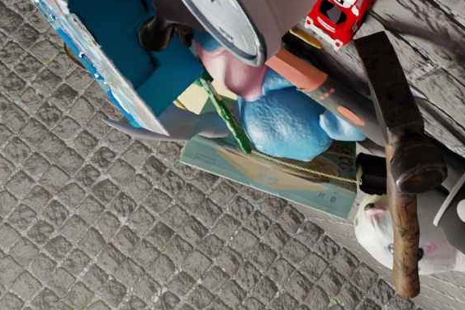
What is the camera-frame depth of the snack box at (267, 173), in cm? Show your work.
Edges: (184, 143), (355, 200)
True span across the line of sight ≈ 20.8 cm
Apparent span = √((355 - 184)² + (200 - 143)²) = 180 px
Focal length ≈ 750 px
Distance = focal length × true span / apparent span = 750 × 20.8 / 180 = 86.7 cm
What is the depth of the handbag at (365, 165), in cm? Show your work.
Edges: (252, 152), (386, 178)
True span across the line of sight ≈ 14.5 cm
Apparent span = √((386 - 252)² + (178 - 152)²) = 136 px
Distance = focal length × true span / apparent span = 750 × 14.5 / 136 = 80.0 cm
